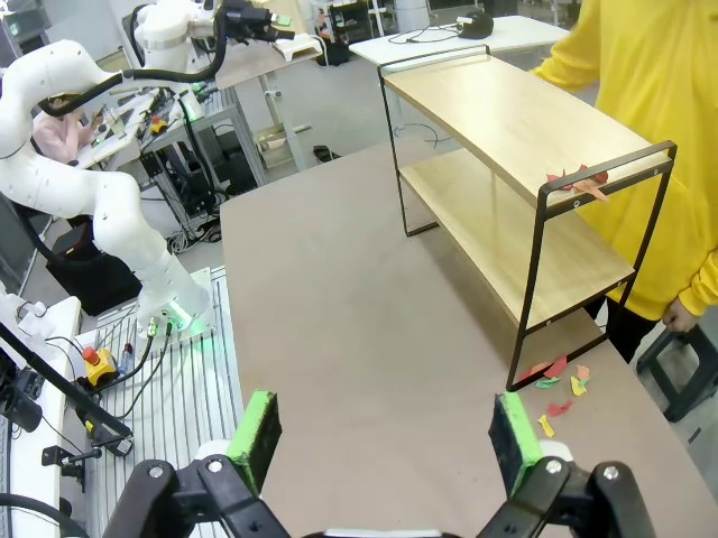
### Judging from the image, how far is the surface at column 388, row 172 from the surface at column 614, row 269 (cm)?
65.3

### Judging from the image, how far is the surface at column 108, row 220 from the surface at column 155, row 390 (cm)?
42.3

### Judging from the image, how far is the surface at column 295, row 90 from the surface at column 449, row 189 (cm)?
415.4

